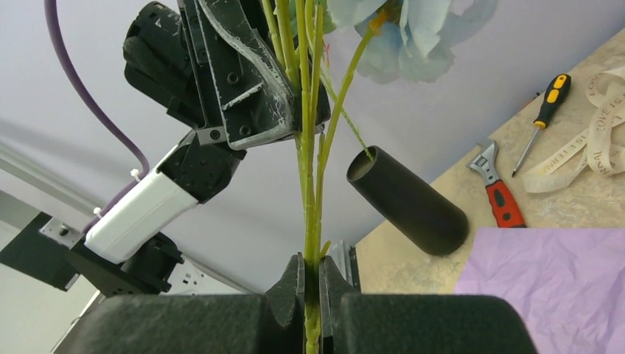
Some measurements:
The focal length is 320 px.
### Measuring the gap starting at the red-handled wrench at [506, 212] and ending at the gripper, which direction would the ruler point, from the camera's view, right or left?
Left

### If the red-handled wrench at [506, 212] is the target, is a rightward correction in the camera view the wrong move?
No

